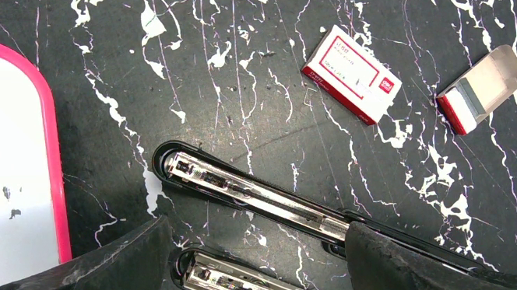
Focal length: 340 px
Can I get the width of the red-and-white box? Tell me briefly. It measures about 4.2 centimeters.
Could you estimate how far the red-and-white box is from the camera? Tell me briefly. Looks like 24.3 centimeters.
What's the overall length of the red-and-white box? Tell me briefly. 6.9 centimeters end to end.
